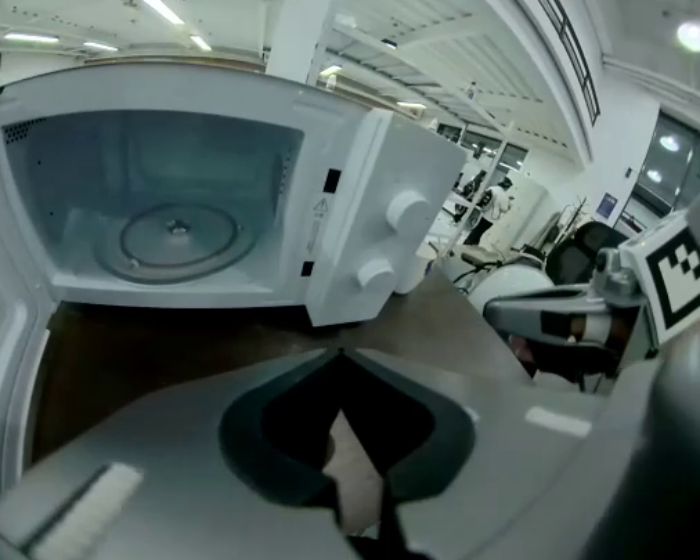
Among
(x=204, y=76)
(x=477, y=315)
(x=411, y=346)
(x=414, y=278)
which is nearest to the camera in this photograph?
(x=204, y=76)

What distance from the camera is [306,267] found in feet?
0.72

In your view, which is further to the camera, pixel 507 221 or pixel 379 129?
pixel 507 221

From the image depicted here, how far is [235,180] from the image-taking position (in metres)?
0.33

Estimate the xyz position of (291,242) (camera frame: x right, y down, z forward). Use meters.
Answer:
(-0.056, -0.035, 0.192)

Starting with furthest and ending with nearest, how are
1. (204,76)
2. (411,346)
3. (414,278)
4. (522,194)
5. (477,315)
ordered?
(522,194) → (477,315) → (414,278) → (411,346) → (204,76)

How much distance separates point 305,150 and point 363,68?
6.234 feet

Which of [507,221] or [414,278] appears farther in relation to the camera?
[507,221]

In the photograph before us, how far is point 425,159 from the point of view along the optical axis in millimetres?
142

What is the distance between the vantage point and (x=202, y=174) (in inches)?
11.86

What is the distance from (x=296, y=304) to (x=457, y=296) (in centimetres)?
35.0

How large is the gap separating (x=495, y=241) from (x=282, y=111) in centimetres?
520.6

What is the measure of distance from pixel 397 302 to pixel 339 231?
0.714 ft

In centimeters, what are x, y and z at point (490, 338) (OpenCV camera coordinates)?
(27.0, 11.8, 36.6)

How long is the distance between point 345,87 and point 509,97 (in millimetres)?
3812

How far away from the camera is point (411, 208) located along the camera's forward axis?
6.17 inches

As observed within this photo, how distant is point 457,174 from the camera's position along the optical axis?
0.535 ft

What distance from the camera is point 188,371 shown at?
0.17 m

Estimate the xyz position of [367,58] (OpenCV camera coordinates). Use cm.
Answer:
(14.7, -154.9, 99.6)

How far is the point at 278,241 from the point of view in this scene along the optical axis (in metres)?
0.21

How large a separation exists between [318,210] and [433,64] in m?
4.05

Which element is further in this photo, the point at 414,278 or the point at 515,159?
the point at 515,159

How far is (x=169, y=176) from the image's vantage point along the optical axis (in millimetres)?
271
